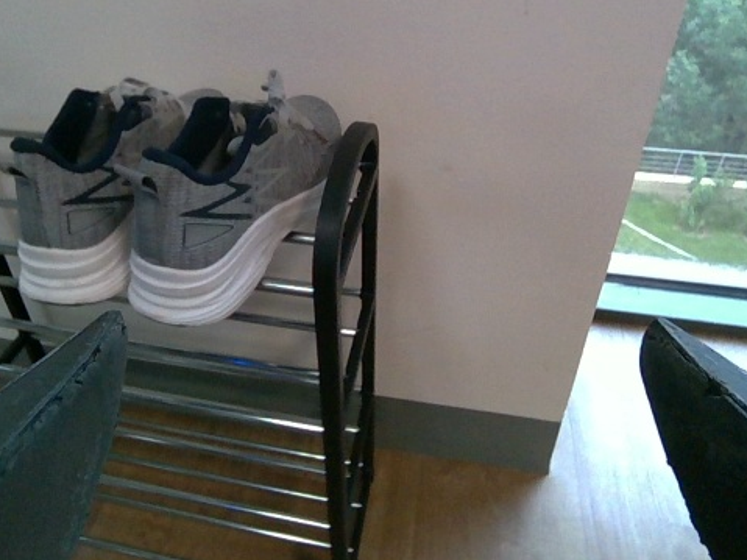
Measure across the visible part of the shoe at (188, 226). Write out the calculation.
Physical size ≈ 17.7 cm
Opposite edges: (131, 302), (284, 99)
Apparent size = √((284 - 131)² + (302 - 99)²) = 254 px
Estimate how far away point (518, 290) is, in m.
0.68
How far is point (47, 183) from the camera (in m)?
0.37
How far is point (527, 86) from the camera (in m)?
0.55
